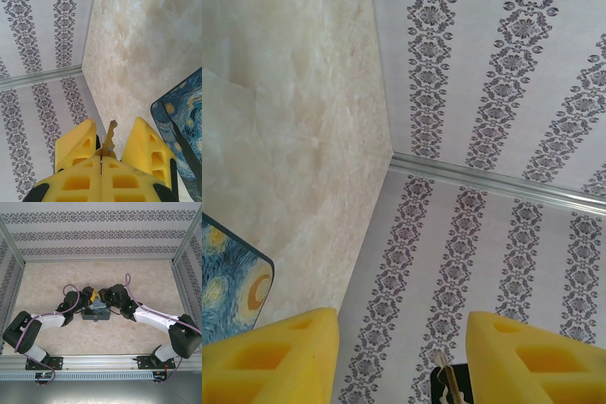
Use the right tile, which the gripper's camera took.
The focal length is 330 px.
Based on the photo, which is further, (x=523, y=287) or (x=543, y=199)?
(x=543, y=199)

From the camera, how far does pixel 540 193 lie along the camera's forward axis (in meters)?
0.79

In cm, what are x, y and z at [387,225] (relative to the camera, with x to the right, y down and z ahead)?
(-3.9, 5.5, 79.0)

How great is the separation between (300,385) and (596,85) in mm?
589

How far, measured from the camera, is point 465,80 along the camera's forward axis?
0.57 m

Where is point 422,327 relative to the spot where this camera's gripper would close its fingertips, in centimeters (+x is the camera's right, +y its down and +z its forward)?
(4.0, 22.9, 59.9)

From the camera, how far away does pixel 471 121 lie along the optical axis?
66.4 cm

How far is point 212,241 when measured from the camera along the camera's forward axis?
0.13 m

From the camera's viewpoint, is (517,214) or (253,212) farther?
(517,214)

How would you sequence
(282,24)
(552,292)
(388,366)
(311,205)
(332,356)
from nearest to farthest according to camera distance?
1. (332,356)
2. (282,24)
3. (311,205)
4. (388,366)
5. (552,292)

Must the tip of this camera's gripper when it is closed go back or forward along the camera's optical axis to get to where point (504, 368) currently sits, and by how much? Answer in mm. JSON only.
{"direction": "back", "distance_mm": 30}

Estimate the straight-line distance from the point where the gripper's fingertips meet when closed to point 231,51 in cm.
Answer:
21.5

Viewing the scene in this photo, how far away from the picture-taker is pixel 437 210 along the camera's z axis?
31.56 inches

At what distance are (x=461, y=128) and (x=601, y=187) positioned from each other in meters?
0.35

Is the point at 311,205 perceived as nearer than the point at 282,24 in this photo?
No

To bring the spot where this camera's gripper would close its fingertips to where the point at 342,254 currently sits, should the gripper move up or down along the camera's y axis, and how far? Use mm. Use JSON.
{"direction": "down", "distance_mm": 56}

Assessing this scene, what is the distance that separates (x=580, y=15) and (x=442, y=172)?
45.3 cm

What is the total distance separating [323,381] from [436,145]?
71.7 centimetres

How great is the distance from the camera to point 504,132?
66.7 centimetres

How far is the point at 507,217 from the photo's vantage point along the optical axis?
2.585ft

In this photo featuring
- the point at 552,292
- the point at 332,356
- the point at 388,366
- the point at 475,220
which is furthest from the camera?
the point at 475,220

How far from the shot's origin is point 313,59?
1.056ft

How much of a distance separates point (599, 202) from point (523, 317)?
32.6 cm

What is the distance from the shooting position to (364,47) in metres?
0.45

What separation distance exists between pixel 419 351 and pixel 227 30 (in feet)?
2.10

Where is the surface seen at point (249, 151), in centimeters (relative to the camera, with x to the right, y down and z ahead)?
(-12.2, -4.0, 25.9)

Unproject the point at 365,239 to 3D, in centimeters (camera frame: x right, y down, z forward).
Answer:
(-9.0, 8.8, 77.7)
